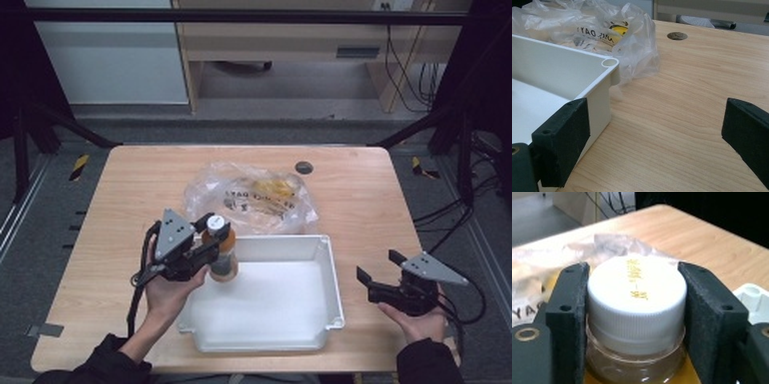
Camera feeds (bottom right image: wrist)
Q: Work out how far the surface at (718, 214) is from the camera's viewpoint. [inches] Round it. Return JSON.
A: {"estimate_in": 62}
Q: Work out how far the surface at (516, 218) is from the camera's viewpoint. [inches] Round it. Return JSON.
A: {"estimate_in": 75}
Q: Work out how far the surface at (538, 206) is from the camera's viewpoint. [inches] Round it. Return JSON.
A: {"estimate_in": 83}
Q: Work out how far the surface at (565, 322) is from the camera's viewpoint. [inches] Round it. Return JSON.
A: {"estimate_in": 3}
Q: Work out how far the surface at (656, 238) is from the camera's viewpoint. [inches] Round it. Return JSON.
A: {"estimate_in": 22}
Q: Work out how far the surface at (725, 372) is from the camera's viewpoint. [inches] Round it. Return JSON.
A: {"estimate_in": 3}
